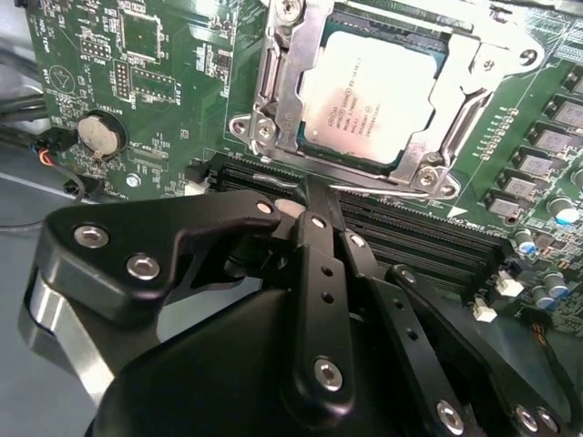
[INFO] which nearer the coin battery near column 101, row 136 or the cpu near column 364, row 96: The cpu
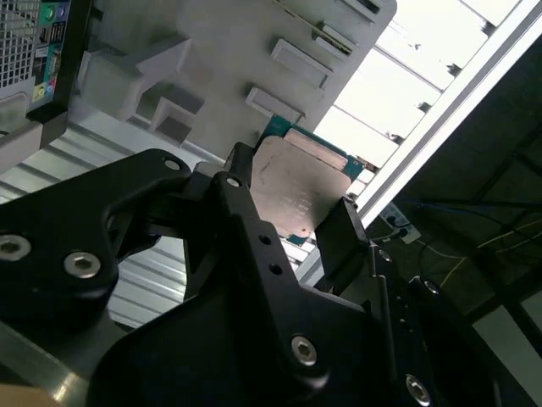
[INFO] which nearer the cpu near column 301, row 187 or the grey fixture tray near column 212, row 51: The cpu
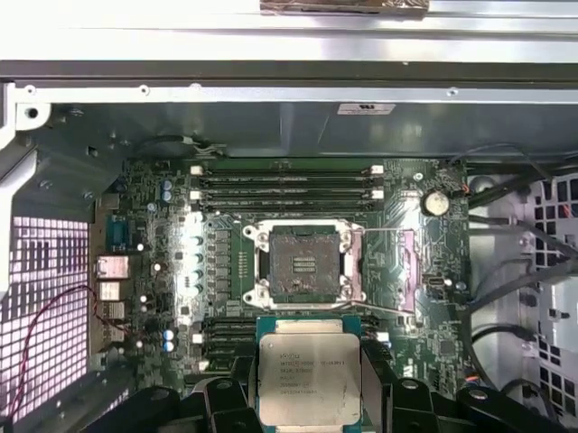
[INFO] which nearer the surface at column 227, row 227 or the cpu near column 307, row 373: The cpu near column 307, row 373
